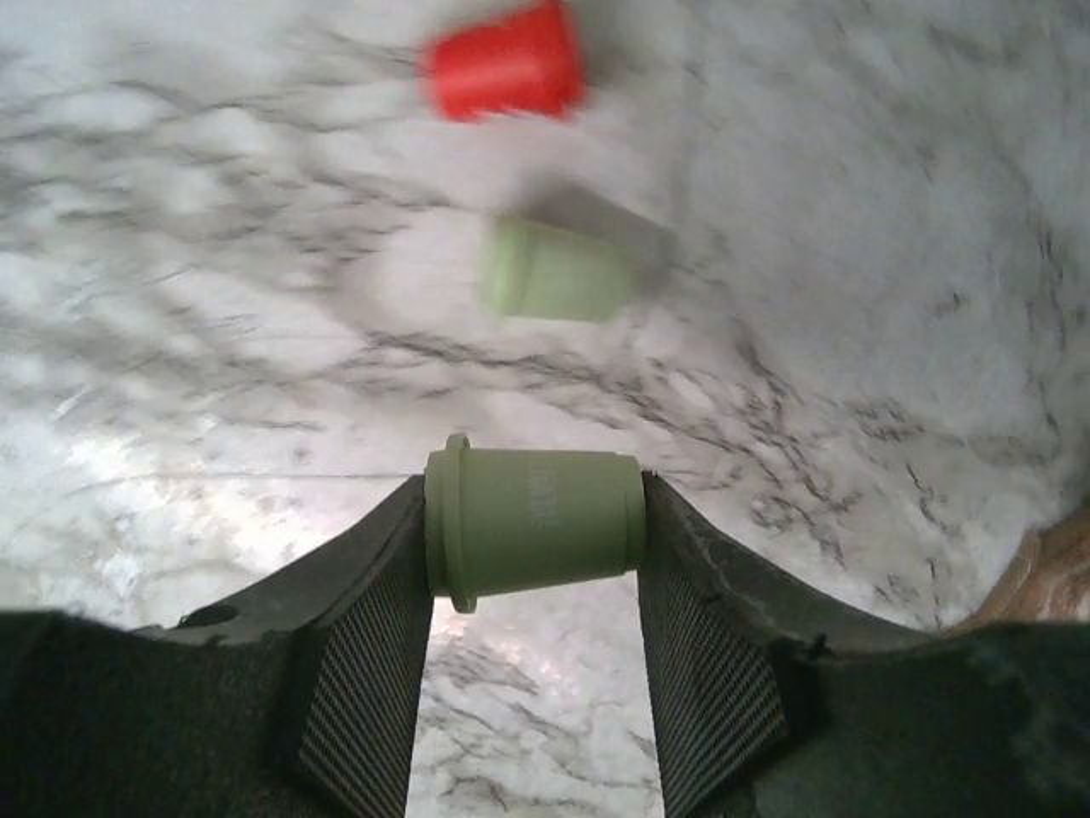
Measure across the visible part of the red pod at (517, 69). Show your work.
Physical size ≈ 4.5 cm
Endpoints: (434, 98), (577, 50)
Apparent size = √((577 - 434)² + (98 - 50)²) = 151 px
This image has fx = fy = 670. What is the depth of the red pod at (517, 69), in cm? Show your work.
Distance from the camera = focal length × physical size / apparent size = 670 × 4.5 / 151 = 20.0 cm
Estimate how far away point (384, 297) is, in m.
0.23
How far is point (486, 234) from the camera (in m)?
0.23
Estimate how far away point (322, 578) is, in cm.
8.8
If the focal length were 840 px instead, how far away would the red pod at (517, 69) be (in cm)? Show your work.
Distance from the camera = focal length × physical size / apparent size = 840 × 4.5 / 151 = 25.0 cm
